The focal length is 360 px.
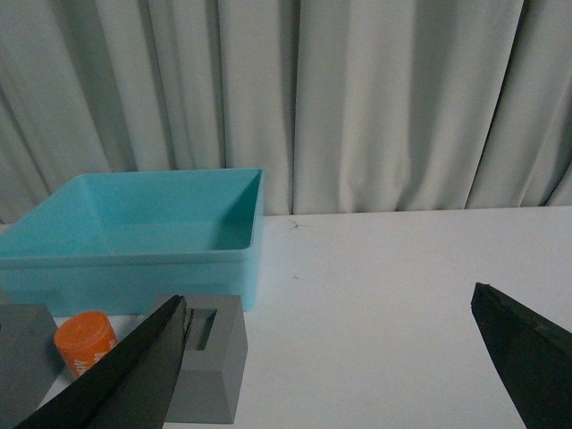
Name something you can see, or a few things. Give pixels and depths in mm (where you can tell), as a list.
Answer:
- square-recess cube (213, 363): 296 mm
- orange cylinder (85, 341): 318 mm
- blue box (135, 264)

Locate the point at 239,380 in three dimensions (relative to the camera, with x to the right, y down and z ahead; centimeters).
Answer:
(-4.8, 16.5, 36.2)

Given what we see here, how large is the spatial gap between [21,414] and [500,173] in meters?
0.73

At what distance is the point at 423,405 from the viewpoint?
1.129 ft

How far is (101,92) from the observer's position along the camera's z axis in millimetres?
556

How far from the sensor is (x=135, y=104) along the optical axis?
1.761 ft

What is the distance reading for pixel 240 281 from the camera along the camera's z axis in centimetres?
42.3

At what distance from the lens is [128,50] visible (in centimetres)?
49.7

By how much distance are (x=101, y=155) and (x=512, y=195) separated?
73.2 centimetres

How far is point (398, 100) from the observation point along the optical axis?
0.56 meters

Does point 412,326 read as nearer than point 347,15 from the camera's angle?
Yes

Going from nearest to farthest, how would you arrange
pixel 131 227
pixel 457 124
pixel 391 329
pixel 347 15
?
pixel 391 329 → pixel 347 15 → pixel 457 124 → pixel 131 227

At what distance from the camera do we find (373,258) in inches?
21.46

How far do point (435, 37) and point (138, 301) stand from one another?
54.5 centimetres

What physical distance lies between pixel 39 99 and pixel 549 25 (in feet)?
2.42

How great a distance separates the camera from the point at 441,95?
0.55m

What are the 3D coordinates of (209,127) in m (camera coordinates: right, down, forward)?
(-0.122, -0.146, 0.565)

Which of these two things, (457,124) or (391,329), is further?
(457,124)
